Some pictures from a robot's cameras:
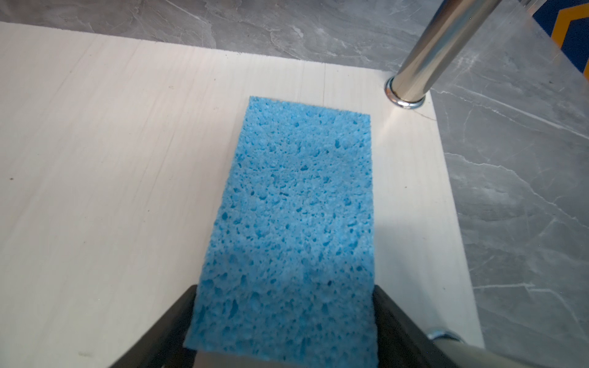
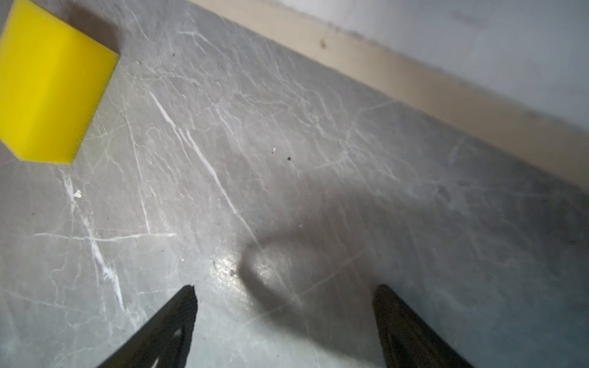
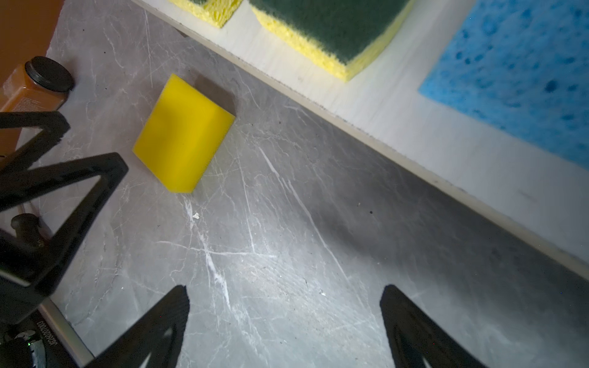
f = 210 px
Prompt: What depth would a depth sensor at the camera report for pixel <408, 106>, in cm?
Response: 9.2 centimeters

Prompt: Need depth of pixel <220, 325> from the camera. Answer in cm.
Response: 18.6 centimeters

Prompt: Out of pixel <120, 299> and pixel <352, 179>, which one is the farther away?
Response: pixel <120, 299>

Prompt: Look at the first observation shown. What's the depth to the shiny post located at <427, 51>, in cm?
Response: 12.6 centimeters

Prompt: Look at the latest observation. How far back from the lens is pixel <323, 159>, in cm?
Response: 16.9 centimeters

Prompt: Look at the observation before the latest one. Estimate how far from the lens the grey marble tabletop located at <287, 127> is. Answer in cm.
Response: 11.3 centimeters

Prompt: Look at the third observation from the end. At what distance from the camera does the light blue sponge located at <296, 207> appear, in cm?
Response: 10.3 centimeters

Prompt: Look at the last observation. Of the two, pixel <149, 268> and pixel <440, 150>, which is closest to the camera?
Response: pixel <440, 150>

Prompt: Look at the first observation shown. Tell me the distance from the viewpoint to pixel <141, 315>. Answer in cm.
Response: 9.6 centimeters

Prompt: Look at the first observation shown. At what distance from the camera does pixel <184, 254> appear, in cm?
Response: 10.6 centimeters

